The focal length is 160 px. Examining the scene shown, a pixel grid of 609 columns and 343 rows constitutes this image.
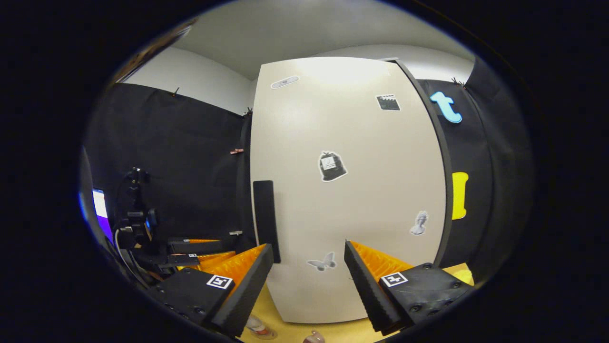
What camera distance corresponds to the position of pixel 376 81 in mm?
280

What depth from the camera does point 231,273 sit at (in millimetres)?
76

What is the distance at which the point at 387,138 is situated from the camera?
268 mm

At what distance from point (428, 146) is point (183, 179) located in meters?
1.27

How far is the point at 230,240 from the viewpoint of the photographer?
89.0 centimetres

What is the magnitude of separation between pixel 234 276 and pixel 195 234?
3.568 feet

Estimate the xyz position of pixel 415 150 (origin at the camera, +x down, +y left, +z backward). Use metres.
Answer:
(-0.055, -0.215, -0.238)

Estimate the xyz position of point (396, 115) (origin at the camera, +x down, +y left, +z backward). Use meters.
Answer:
(-0.145, -0.194, -0.259)

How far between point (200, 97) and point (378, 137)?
1580 mm

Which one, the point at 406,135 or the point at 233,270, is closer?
the point at 233,270

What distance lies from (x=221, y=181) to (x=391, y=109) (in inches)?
41.42

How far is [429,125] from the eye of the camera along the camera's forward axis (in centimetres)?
21.8

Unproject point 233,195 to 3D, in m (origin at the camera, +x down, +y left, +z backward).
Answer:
(0.161, 0.513, -0.987)

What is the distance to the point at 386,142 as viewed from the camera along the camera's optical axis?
0.27 m

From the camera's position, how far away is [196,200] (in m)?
0.84

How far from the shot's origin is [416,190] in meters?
0.23

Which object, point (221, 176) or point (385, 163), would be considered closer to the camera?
point (385, 163)

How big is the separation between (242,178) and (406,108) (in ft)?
3.46

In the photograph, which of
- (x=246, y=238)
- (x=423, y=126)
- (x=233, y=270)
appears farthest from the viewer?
(x=246, y=238)

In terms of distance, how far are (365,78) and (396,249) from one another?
455 millimetres

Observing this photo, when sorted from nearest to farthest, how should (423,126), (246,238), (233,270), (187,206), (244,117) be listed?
(233,270) < (423,126) < (187,206) < (246,238) < (244,117)

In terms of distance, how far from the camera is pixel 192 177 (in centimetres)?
85.7
